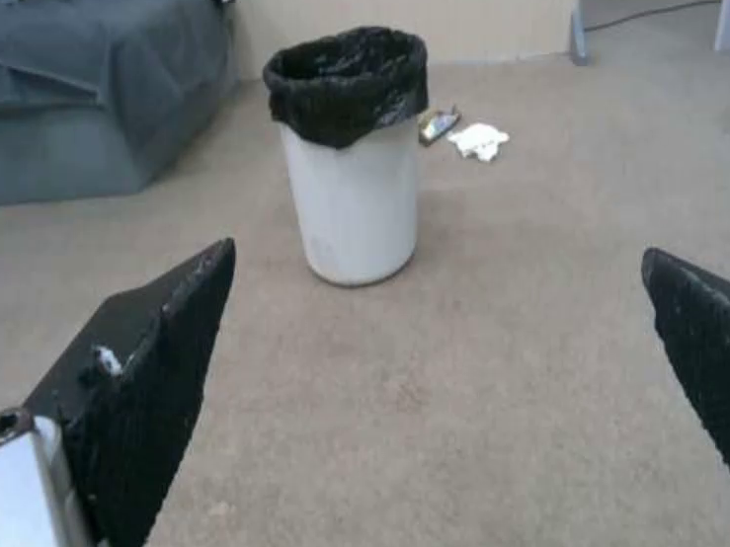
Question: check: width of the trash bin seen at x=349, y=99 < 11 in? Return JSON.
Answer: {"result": true}

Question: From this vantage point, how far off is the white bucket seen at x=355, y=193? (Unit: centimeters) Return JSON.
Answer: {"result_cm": 71.6}

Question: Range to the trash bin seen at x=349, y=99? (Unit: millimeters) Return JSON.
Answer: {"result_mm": 646}

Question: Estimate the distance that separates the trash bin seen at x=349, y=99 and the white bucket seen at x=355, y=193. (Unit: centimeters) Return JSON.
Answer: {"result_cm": 11.1}

